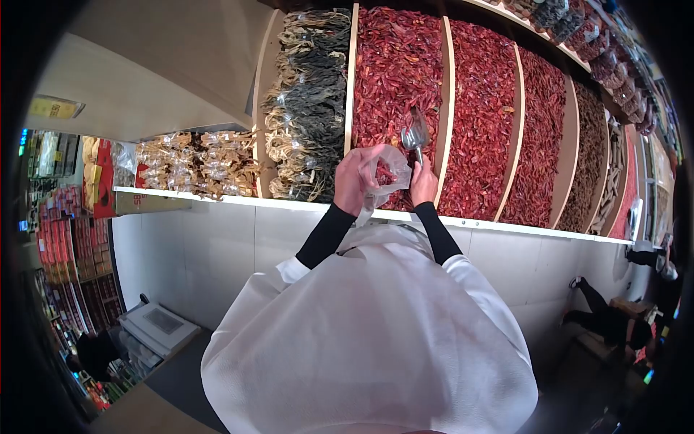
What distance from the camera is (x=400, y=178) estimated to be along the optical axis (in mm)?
506

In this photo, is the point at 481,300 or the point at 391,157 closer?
the point at 481,300

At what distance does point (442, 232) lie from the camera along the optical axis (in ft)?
1.633

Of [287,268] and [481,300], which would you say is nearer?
[481,300]

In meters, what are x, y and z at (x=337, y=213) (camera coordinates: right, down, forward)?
(-0.027, -0.005, 0.402)

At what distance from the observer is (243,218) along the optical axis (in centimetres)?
159.9

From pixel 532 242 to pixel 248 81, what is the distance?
2105 millimetres

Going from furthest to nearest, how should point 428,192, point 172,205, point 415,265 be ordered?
point 172,205 > point 428,192 > point 415,265

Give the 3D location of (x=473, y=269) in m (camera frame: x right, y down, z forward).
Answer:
(0.252, 0.109, 0.405)

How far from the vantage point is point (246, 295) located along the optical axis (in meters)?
0.333

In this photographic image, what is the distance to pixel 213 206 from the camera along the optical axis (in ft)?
5.200

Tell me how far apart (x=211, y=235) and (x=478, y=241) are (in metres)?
2.219

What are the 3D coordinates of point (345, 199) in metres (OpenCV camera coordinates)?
(-0.011, -0.030, 0.381)

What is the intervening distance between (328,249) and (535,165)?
29.45 inches

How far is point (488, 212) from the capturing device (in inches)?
24.77

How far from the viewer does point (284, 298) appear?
30.0 centimetres

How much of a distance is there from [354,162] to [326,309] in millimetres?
259

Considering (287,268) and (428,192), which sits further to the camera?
(428,192)

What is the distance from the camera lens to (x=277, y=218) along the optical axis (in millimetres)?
1587

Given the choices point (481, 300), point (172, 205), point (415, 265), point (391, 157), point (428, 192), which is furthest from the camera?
point (172, 205)

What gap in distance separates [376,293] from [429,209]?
0.311 m

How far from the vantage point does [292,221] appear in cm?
158.3

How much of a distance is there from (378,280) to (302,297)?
0.370 ft
